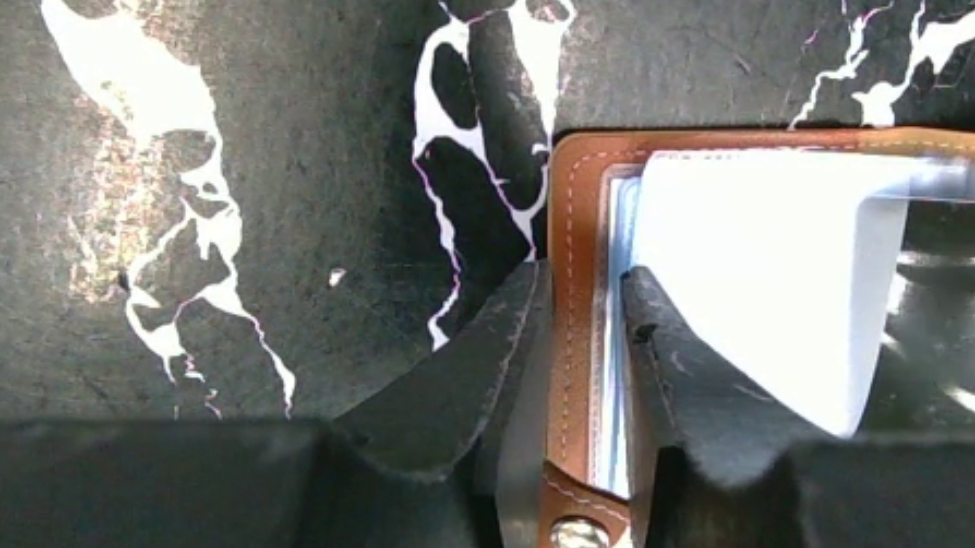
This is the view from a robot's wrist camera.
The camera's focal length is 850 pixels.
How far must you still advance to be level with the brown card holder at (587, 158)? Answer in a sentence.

Only counting the approach direction, the brown card holder is forward of the fingertip plane by 1.5 cm.

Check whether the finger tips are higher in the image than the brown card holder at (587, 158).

No.

